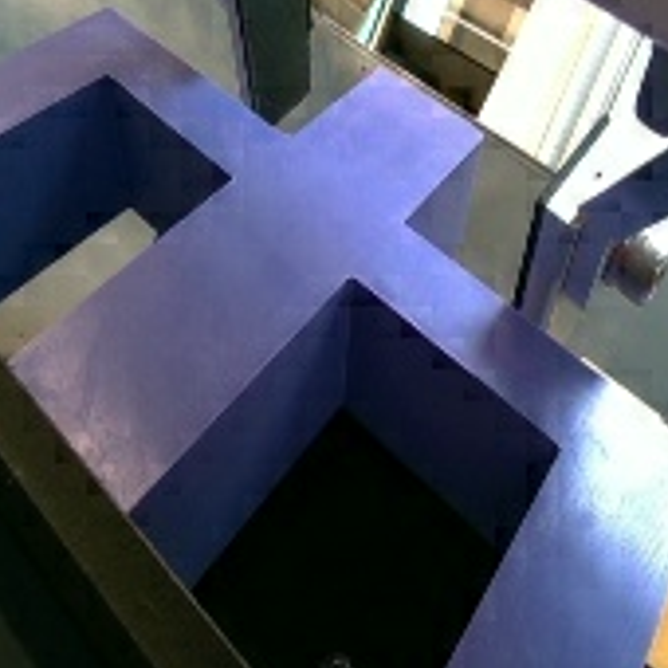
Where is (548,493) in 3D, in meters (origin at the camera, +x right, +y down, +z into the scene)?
(0.046, 0.025, 0.129)

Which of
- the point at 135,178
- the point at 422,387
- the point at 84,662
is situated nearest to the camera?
the point at 84,662

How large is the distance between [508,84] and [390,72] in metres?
0.47

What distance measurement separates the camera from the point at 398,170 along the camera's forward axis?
183 millimetres

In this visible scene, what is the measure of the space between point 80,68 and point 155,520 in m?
0.12

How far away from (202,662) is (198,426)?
2.77 inches

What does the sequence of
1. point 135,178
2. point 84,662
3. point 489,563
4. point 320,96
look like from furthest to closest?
point 320,96 > point 135,178 > point 489,563 > point 84,662

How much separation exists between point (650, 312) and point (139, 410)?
0.49 m

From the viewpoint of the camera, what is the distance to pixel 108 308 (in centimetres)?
14.8

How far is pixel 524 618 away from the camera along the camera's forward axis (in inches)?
4.53

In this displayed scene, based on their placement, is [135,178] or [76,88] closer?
[76,88]

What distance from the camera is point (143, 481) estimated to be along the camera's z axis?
0.13 meters

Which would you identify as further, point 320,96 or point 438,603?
point 320,96

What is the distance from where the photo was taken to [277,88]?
223mm

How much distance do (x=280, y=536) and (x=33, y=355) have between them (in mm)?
64

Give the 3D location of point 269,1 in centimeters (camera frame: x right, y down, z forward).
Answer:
(-2.1, -8.3, 20.6)

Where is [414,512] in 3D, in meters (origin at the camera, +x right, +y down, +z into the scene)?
(0.019, 0.031, 0.140)

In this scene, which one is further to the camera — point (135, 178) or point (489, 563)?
point (135, 178)

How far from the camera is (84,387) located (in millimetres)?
136

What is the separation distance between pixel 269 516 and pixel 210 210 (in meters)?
0.06

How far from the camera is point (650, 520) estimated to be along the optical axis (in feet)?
0.42

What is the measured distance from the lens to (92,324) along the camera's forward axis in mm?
145

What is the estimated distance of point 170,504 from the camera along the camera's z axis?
0.440 ft
